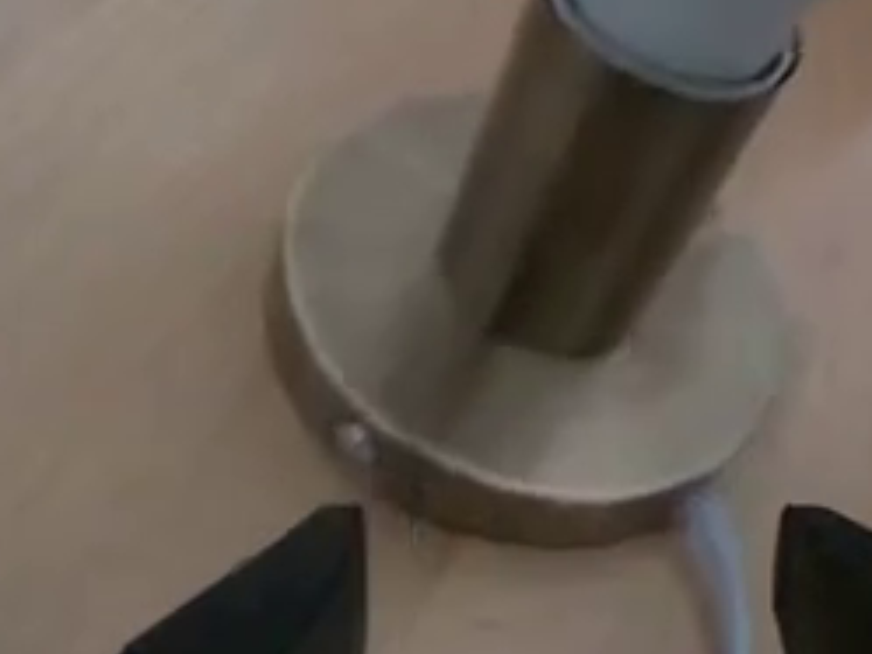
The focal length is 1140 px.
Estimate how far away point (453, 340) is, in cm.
19.6
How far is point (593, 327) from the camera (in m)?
0.19
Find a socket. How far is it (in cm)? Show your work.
Pixel: (534, 323)
Edges: (489, 109), (705, 216)
Span in pixels = √((705 − 489)² + (216 − 109)²) = 241 px
True span ≈ 3.7 cm
Distance = focal length × true span ÷ span in pixels = 1140 × 3.7 ÷ 241 = 17.5 cm
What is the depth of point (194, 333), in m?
0.20
